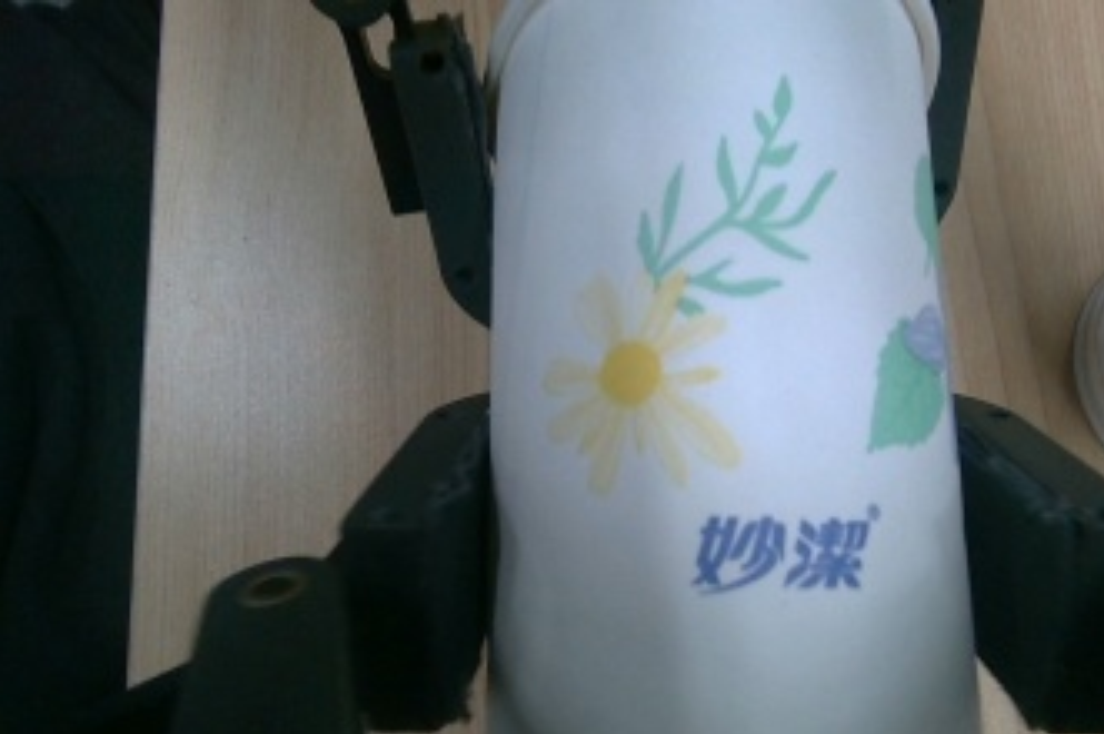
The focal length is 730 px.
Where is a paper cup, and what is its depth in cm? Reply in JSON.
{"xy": [735, 648], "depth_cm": 6.5}
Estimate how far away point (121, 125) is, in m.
0.234
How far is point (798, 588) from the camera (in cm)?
6.5
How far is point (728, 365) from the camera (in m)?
0.065
